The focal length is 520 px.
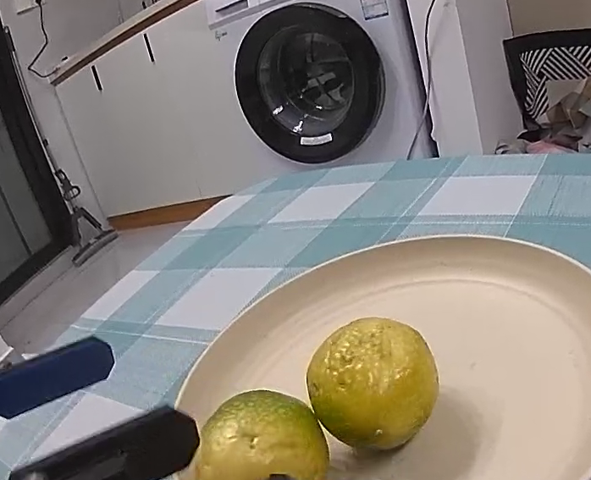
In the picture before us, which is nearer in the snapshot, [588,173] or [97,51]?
[588,173]

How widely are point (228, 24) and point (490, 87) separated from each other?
876mm

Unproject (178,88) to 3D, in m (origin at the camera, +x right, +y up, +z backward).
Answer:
(-0.482, 0.600, -1.954)

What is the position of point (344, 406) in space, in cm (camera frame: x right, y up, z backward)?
(1.6, -5.8, -17.4)

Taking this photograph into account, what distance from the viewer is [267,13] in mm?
1535

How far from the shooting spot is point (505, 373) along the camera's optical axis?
20.3 cm

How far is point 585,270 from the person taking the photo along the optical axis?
8.22 inches

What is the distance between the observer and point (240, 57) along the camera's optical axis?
62.65 inches

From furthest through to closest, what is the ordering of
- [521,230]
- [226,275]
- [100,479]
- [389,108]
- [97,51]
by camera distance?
[97,51]
[389,108]
[226,275]
[521,230]
[100,479]

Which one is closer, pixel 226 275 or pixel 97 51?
pixel 226 275

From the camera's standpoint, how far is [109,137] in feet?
7.741

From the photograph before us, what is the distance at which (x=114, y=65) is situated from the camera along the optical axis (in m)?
2.102

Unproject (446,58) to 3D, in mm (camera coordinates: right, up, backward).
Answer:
(393, 531, -1377)

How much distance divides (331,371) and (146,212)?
241.6 centimetres

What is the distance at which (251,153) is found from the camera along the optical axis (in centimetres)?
190.9

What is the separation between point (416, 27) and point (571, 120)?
595 millimetres

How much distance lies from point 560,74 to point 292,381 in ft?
5.300

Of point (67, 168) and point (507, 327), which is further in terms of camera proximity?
point (67, 168)

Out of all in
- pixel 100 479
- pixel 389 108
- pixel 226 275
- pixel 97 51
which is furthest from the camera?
pixel 97 51

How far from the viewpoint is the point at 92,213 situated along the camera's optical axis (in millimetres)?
2678

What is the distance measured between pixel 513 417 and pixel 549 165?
0.952 ft

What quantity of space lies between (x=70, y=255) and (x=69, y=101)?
2.565 ft

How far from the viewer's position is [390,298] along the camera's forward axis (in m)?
0.281
